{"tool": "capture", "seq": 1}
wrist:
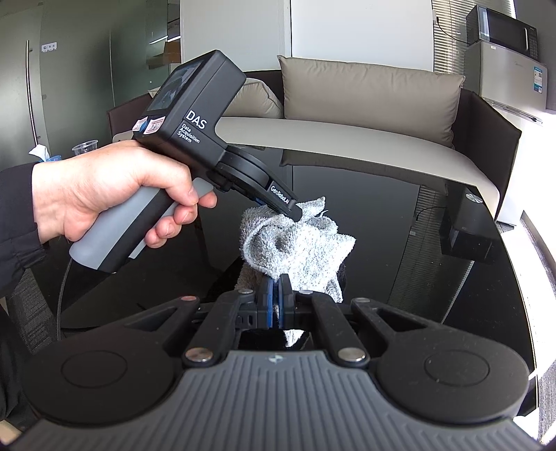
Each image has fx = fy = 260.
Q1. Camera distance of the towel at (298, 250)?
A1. 7.0 in

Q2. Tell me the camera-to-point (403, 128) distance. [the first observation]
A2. 42.0 in

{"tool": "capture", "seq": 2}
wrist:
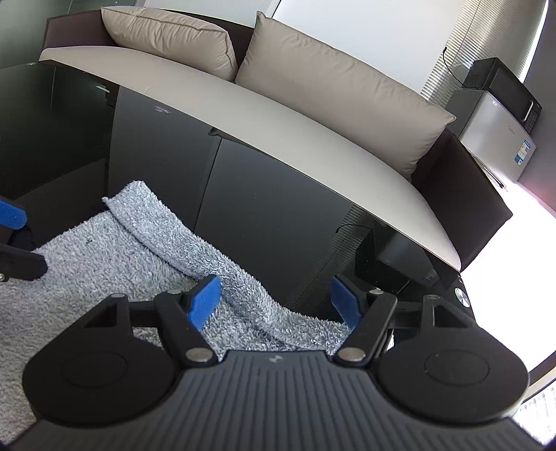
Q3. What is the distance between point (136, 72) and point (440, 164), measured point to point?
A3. 49.5 in

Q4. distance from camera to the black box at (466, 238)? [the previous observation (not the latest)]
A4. 11.1 in

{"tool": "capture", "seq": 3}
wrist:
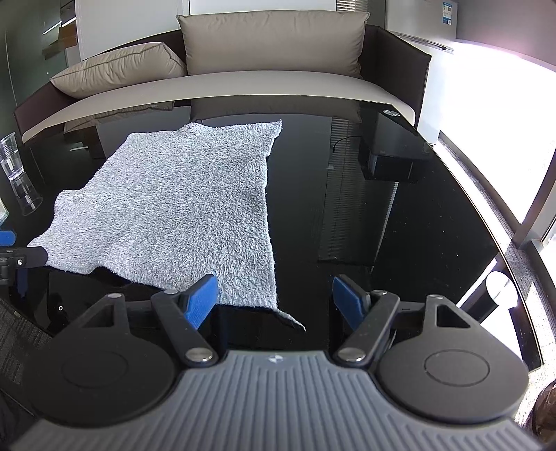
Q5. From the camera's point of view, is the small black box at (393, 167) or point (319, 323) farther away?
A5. the small black box at (393, 167)

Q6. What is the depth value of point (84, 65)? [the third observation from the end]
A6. 77.2 in

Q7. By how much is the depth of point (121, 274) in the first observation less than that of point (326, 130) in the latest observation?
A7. 5.1 in

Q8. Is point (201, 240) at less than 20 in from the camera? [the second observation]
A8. yes

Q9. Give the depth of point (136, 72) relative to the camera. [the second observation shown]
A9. 26.4 in

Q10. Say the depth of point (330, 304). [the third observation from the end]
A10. 3.4 in

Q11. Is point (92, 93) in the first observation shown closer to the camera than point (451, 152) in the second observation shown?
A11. no

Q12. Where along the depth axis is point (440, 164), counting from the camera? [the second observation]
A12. 37.9 in

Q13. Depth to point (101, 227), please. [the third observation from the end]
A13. 6.4 in

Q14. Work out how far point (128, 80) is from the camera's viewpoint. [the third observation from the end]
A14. 104.8 in

